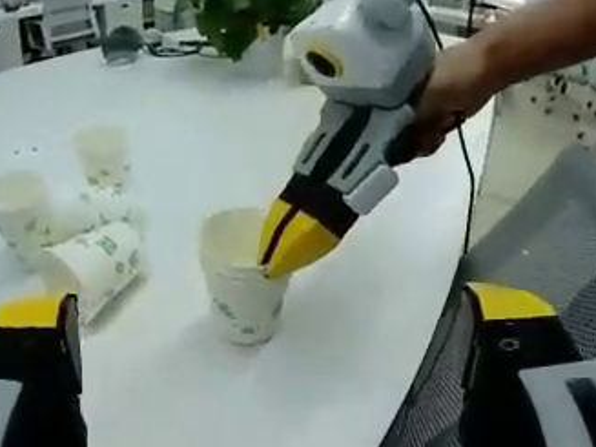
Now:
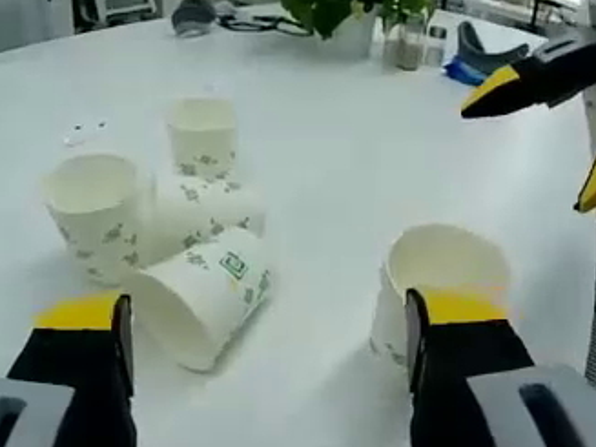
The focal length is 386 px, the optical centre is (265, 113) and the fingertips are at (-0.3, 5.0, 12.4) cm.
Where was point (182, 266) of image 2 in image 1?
[72, 246]
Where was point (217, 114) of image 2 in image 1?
[114, 138]
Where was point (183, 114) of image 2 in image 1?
[89, 139]
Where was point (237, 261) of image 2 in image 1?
[111, 242]
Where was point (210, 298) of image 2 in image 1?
[91, 269]
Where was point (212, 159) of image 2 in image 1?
[108, 172]
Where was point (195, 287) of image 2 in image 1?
[81, 261]
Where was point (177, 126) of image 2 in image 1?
[84, 149]
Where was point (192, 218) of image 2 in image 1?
[87, 215]
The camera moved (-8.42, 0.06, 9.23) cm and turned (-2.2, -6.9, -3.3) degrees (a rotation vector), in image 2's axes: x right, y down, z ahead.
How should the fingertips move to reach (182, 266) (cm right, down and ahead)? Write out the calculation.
In image 1: (72, 246)
Lens distortion: too large to triangulate
Depth by eye ≈ 20.7 cm
Right of the camera ≈ -4.8 cm
Down from the camera ≈ 8.8 cm
From the fingertips = (right, down, depth) - fingertips = (-4.8, 8.8, 20.7) - (-0.3, 5.0, 12.4) = (-4.5, 3.8, 8.3) cm
If I closed now, would that point be between the fingertips? no
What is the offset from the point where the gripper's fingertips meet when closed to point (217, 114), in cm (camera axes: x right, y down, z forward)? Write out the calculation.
In image 1: (114, 138)
Lens distortion: too large to triangulate
Depth by eye ≈ 36.9 cm
Right of the camera = (x - centre x) * depth / focal length = (217 - 265) * 36.9 / 386 = -4.6 cm
Down from the camera = (y - centre y) * depth / focal length = (114 - 113) * 36.9 / 386 = 0.1 cm
From the fingertips = (right, down, depth) - fingertips = (-4.6, 0.1, 36.9) - (-0.3, 5.0, 12.4) = (-4.3, -4.9, 24.5) cm
If I closed now, would that point be between the fingertips? no
